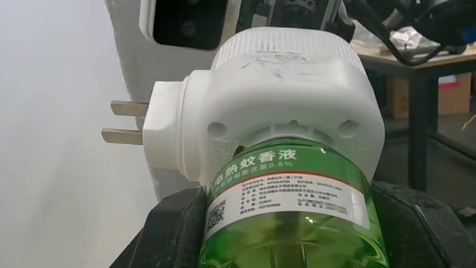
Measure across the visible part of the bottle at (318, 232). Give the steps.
Actual size ≈ 3.6 cm
Edge pixels: (203, 232), (381, 232)
Size in the image = 381 - 203 = 178 px
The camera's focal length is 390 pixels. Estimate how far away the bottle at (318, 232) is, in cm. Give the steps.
Distance = focal length × actual size / size in the image = 390 × 3.6 / 178 = 7.9 cm
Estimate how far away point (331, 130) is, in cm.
9.9
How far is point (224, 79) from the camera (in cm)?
10.3
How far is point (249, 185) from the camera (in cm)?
7.9
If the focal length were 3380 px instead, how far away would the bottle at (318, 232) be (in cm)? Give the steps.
Distance = focal length × actual size / size in the image = 3380 × 3.6 / 178 = 68.4 cm
